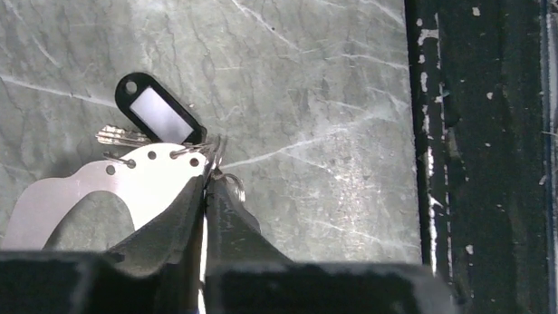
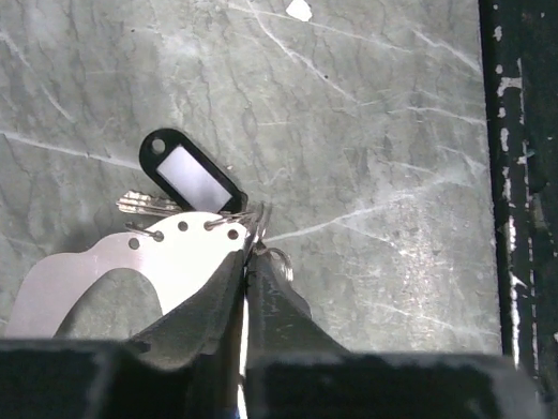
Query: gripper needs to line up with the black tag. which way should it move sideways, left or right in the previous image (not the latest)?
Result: left
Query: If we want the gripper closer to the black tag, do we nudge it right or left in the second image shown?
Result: left
